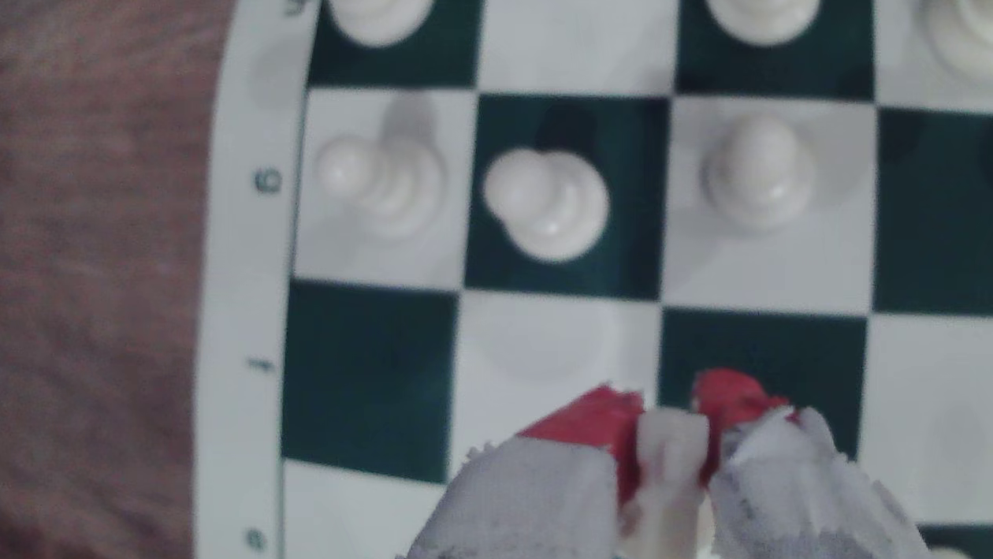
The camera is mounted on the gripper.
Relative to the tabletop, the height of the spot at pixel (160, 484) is 0.0 centimeters.
